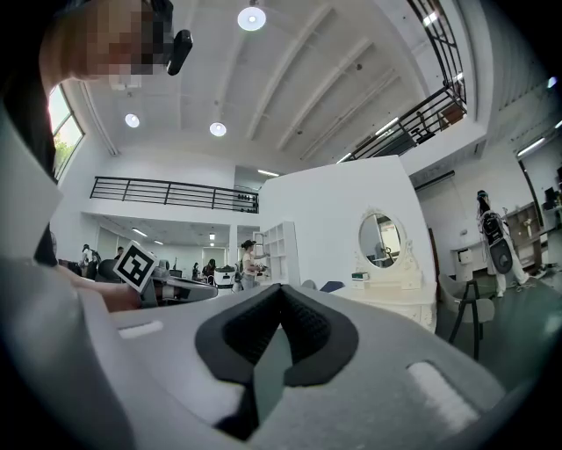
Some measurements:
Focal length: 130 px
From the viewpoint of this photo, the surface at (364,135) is 4.5 m away.
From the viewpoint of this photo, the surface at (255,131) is 4.7 m away.
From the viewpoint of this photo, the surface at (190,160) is 3.9 m away.
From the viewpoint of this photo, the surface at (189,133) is 4.0 m away.
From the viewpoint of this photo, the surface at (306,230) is 2.2 m away.
